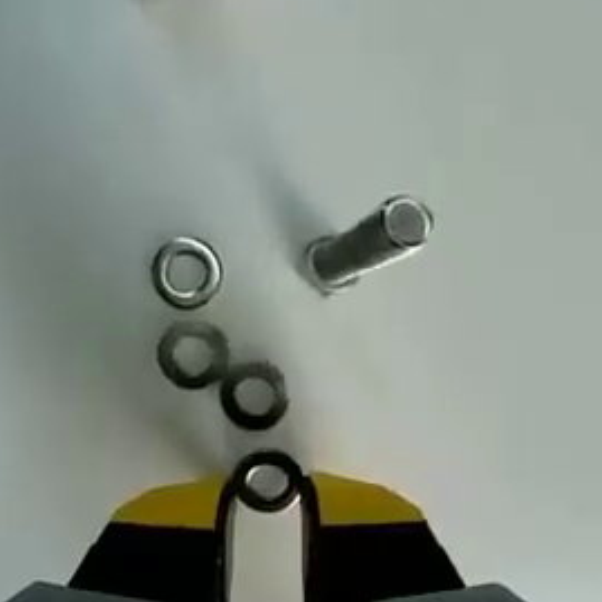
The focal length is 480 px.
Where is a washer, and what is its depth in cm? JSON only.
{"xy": [184, 247], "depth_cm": 13.4}
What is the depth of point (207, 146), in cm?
13.8
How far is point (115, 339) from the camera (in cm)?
13.1
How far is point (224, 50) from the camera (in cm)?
14.2
